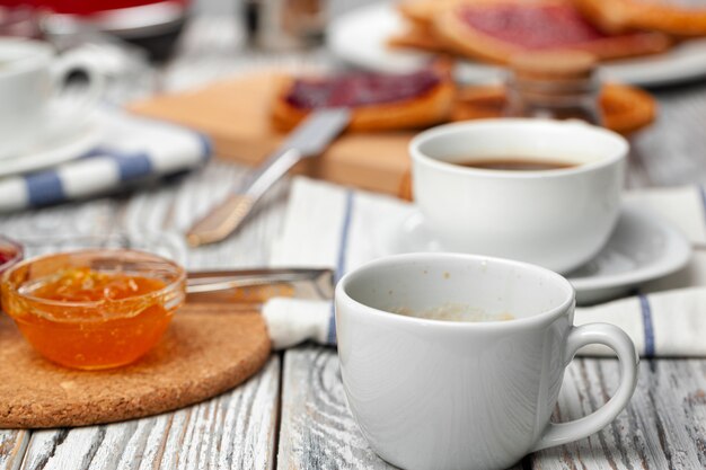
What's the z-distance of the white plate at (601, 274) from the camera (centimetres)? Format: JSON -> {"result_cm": 73.2}
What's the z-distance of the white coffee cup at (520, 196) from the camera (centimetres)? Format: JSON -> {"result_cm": 69.9}
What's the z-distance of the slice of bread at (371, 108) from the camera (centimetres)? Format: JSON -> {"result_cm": 94.3}
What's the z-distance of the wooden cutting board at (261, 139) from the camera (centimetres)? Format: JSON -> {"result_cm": 94.6}
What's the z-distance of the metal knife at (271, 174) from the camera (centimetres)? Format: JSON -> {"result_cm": 85.5}
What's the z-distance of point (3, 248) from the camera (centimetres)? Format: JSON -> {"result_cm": 70.7}
